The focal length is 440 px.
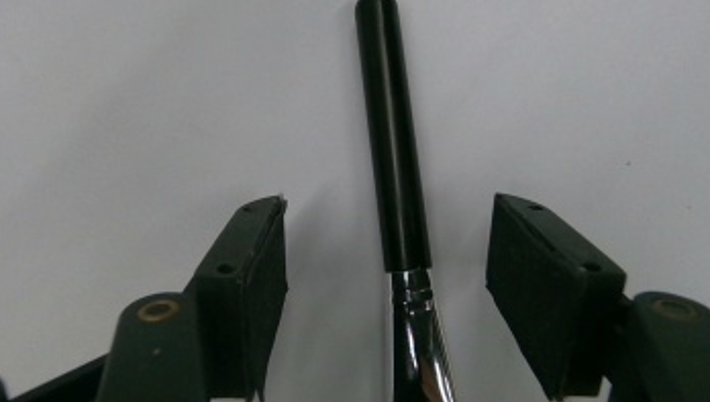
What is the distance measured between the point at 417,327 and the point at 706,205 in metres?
0.082

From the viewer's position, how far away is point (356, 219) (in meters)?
0.119

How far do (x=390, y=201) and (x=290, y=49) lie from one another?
5.3 centimetres

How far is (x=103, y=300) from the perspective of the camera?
0.391ft

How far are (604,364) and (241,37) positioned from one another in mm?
117

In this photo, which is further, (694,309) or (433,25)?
(433,25)

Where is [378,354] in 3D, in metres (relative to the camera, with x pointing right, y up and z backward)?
(0.006, -0.040, -0.115)

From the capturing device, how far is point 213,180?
0.122 m

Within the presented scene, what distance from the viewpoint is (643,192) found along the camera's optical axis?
117 mm

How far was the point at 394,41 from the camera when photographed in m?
0.117

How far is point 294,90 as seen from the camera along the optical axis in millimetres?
124

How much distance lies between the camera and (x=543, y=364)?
79 millimetres

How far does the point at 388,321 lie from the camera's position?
11.3 centimetres

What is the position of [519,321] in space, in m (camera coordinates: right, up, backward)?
(0.032, -0.023, -0.086)

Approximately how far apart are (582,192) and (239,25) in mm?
105

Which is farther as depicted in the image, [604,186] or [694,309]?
[604,186]

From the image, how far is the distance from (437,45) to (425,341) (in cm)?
7.9

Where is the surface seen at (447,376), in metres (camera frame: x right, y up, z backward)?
(0.023, -0.043, -0.109)

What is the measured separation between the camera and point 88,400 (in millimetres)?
62

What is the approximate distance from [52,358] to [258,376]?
0.080 metres
